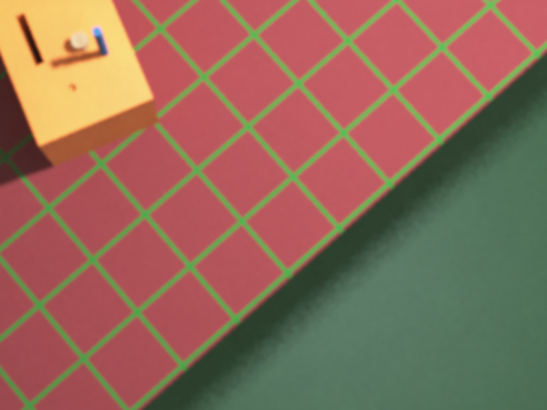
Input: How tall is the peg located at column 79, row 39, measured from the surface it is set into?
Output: 1 cm
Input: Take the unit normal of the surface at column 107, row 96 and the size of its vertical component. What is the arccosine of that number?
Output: 0 degrees
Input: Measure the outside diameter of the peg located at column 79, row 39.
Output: 1 cm
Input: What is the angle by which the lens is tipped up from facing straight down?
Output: 9 degrees
